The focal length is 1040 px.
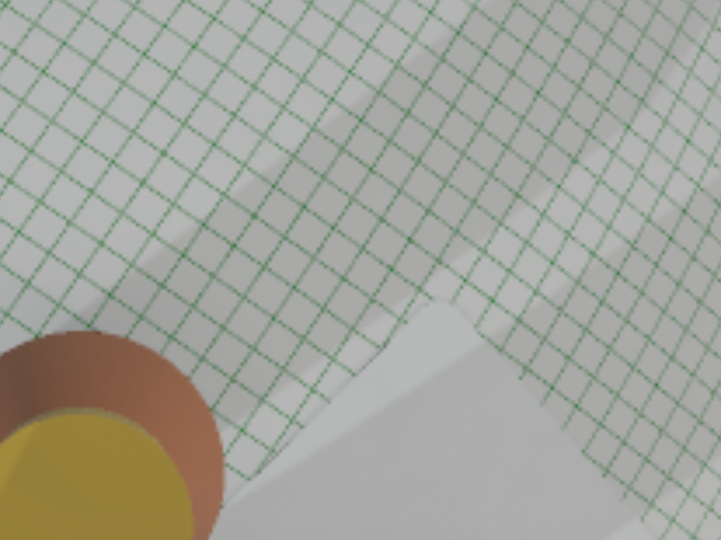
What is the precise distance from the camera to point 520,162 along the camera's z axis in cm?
33.0

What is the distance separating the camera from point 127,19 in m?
0.300

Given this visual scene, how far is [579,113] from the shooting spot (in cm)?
33.7

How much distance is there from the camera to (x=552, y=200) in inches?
13.06

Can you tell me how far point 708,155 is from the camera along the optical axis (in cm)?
34.9

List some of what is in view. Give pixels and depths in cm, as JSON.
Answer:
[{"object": "bottle", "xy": [81, 479], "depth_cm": 12.9}]

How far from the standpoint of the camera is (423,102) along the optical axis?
322mm

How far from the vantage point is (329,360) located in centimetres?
31.0

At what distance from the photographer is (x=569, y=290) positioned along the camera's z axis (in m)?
0.331
